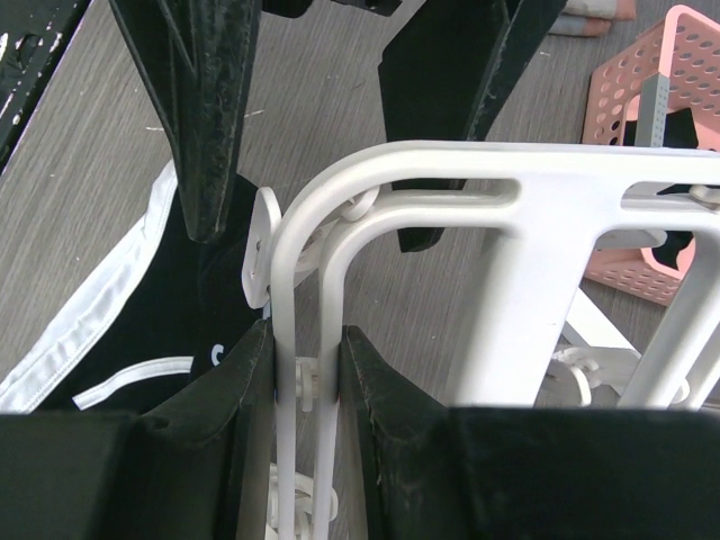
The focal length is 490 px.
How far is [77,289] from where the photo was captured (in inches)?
10.85

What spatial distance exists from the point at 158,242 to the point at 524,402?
23.6 centimetres

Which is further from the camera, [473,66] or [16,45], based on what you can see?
[16,45]

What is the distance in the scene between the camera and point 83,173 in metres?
0.284

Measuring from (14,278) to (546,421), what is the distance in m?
0.312

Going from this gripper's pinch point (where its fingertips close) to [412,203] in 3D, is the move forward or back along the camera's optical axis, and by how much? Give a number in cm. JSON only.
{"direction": "back", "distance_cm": 3.4}

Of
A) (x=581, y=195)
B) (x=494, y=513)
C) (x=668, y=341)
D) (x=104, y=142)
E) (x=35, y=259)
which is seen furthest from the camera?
(x=104, y=142)

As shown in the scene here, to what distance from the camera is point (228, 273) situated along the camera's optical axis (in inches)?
12.13

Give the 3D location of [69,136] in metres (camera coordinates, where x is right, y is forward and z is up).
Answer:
(-0.178, 0.283, 0.082)

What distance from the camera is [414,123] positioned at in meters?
0.155

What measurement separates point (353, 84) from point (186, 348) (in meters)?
0.224

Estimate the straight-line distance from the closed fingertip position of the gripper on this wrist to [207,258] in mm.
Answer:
177

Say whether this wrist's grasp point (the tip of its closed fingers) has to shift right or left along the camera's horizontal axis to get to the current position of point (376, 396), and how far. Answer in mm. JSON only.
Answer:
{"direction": "right", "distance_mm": 20}

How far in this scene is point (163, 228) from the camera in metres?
0.296

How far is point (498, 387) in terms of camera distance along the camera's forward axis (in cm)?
14.2

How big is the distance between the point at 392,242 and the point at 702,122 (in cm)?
35.9

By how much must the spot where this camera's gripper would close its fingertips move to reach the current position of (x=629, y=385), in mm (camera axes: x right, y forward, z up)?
(103, 16, -17)

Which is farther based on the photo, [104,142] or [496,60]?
[104,142]

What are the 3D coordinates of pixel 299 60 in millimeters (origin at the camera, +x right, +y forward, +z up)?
(-44, 350, 151)

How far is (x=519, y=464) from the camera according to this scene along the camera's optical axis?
1.32 inches

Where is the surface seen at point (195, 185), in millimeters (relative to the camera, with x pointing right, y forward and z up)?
(-39, 112, 20)

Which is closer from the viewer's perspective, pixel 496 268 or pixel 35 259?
pixel 496 268

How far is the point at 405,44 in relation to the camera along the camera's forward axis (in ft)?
0.528

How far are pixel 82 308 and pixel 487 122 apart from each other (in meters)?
0.250

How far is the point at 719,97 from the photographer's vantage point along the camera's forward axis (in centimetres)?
46.8

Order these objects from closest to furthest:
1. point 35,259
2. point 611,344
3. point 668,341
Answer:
point 668,341
point 35,259
point 611,344

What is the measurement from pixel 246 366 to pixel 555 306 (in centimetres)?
8.0
